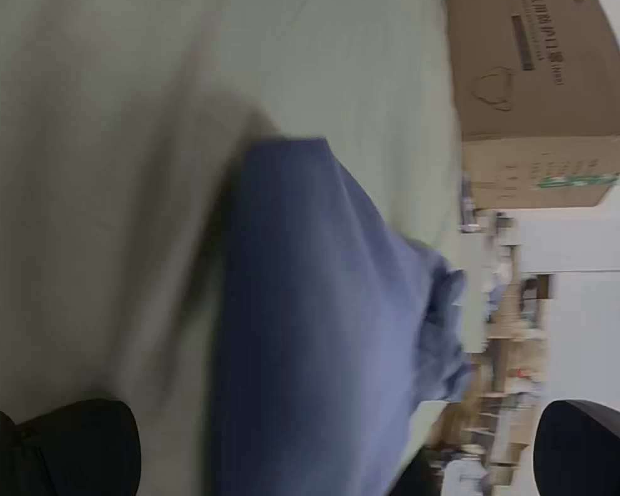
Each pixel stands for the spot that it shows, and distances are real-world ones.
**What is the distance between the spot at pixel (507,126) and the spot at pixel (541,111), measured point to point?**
about 0.097 metres

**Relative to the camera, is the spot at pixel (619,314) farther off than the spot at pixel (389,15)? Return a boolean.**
true

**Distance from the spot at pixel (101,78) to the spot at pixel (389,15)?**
about 0.316 metres

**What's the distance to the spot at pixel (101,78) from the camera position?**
about 0.075 metres

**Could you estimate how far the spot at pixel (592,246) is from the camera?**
about 2.622 metres

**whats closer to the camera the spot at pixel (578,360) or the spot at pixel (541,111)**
the spot at pixel (541,111)

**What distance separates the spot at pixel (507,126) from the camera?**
about 0.718 metres

